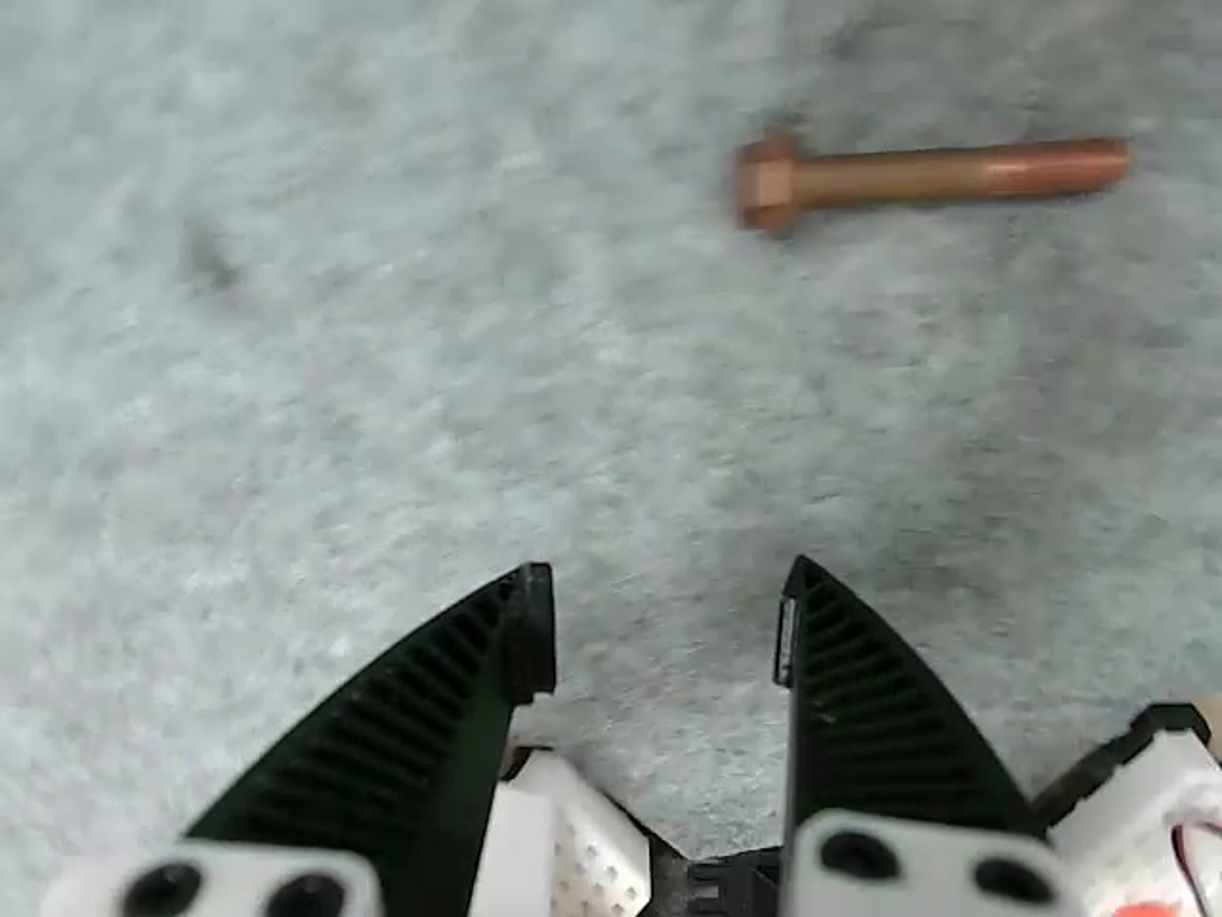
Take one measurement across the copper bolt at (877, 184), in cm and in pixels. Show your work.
Real span ≈ 7.5 cm
Edge pixels: (734, 184), (1114, 184)
Apparent span = 1114 − 734 = 380 px
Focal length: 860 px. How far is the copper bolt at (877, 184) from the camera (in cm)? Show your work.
Distance from the camera = focal length × real span / apparent span = 860 × 7.5 / 380 = 17.0 cm
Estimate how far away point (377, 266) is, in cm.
18.8
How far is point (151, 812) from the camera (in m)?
0.27
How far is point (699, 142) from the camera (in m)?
0.18
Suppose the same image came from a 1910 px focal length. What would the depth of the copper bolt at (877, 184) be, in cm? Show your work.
Distance from the camera = focal length × real span / apparent span = 1910 × 7.5 / 380 = 37.7 cm
